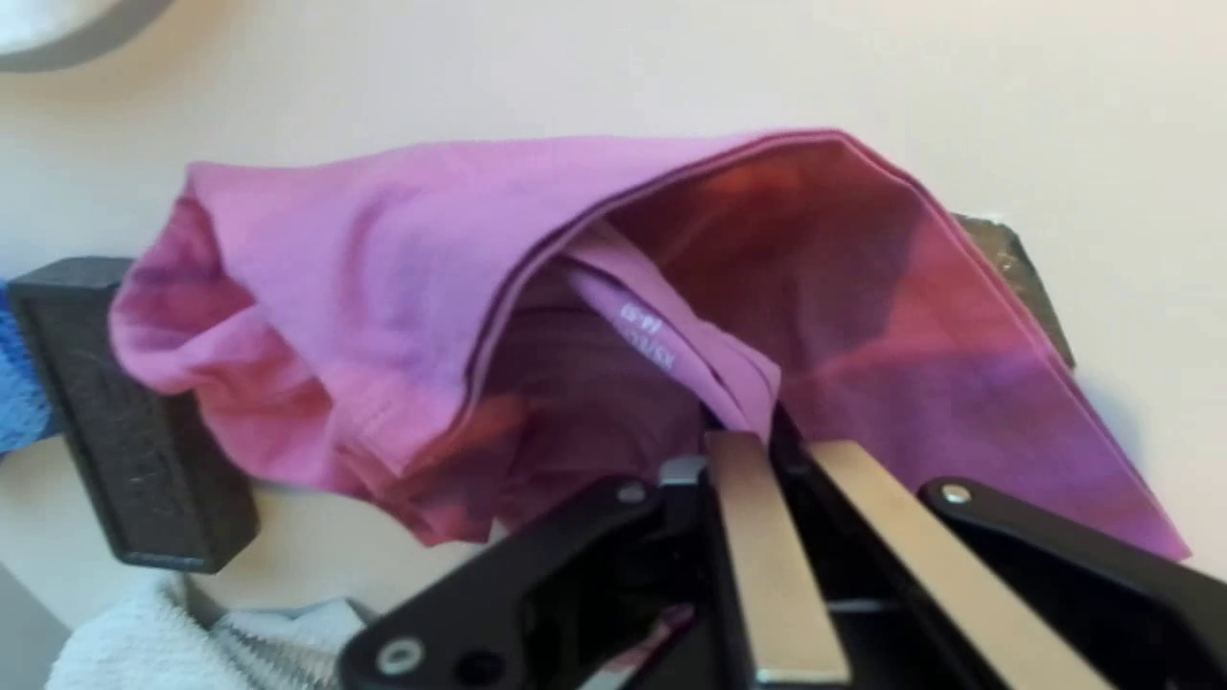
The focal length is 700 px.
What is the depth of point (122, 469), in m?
0.270
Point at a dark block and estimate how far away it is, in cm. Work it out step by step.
Position in the image: (145, 423)
Opposite edges: (72, 258), (205, 573)
Apparent size = sqrt((205 - 72)^2 + (573 - 258)^2) = 342 px
Physical size: about 13.1 cm
Distance = focal length * physical size / apparent size = 700 * 13.1 / 342 = 26.8 cm
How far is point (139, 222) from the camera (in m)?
0.252
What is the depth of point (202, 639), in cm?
31.2
